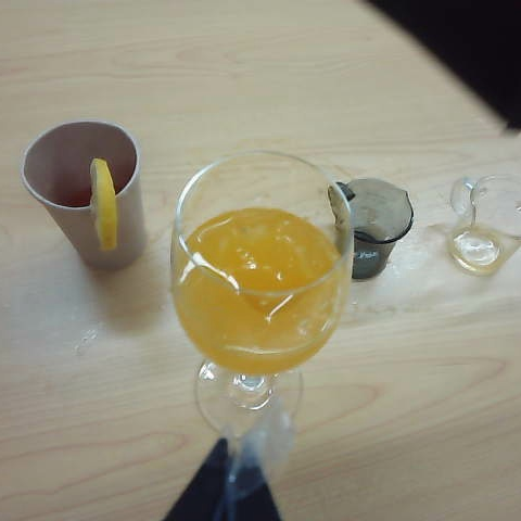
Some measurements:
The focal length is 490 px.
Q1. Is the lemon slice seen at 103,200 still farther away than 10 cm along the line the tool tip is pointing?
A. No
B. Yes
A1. B.

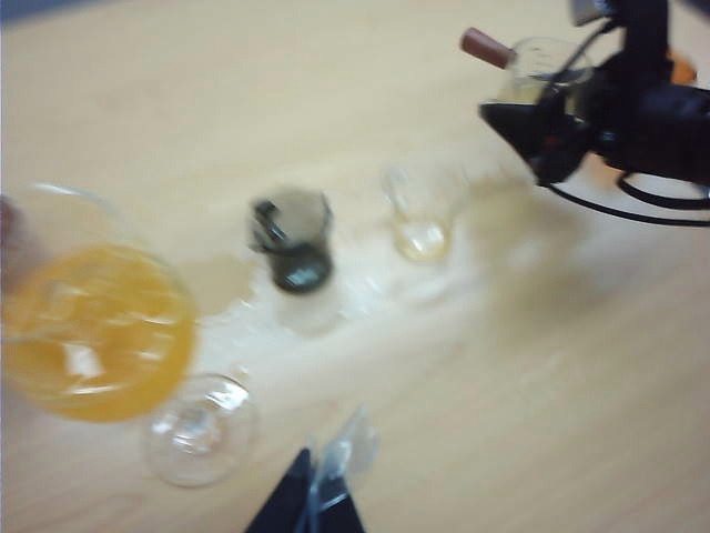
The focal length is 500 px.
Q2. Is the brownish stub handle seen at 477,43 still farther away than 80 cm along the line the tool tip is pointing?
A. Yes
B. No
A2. B.

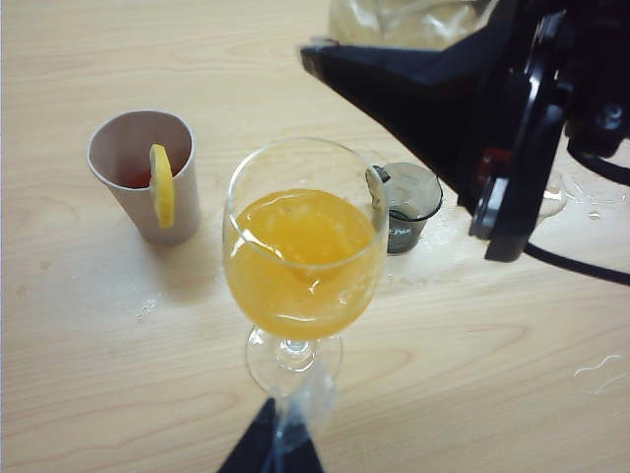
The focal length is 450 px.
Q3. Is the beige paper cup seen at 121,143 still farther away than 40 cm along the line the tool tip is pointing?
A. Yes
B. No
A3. B.

